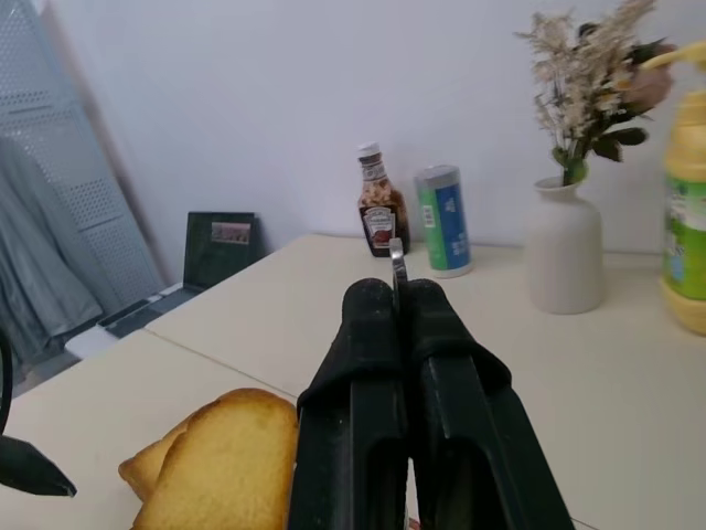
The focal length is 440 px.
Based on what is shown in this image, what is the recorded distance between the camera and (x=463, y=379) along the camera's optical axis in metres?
0.064

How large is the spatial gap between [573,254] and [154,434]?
1.579ft

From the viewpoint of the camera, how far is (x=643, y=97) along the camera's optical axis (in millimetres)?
383

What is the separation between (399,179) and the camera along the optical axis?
76.8 cm

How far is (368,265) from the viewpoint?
742 millimetres

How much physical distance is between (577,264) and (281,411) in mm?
335

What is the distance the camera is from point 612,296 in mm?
494

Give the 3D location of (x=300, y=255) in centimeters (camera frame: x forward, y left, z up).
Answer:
(87.7, 9.3, 1.9)

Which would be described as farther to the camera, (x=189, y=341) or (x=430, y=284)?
(x=189, y=341)

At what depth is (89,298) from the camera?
1.423m

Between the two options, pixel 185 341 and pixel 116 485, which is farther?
pixel 185 341

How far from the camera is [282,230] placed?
106.0 cm

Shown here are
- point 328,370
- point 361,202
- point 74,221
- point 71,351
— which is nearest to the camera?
point 328,370

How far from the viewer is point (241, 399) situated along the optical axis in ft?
1.350

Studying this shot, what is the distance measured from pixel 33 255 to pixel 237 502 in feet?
4.386

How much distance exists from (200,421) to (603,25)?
0.491 metres

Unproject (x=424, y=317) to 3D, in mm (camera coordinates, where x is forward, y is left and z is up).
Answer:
(79, -14, -10)

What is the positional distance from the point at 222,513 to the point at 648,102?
1.614 ft

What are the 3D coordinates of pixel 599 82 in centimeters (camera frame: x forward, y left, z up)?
(38.3, -22.5, 16.3)

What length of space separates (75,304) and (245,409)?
1.253 metres

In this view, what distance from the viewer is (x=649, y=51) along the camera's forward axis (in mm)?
377

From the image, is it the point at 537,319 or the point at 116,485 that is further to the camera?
the point at 537,319

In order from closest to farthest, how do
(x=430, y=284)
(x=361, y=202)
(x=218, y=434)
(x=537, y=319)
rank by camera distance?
(x=430, y=284), (x=218, y=434), (x=537, y=319), (x=361, y=202)
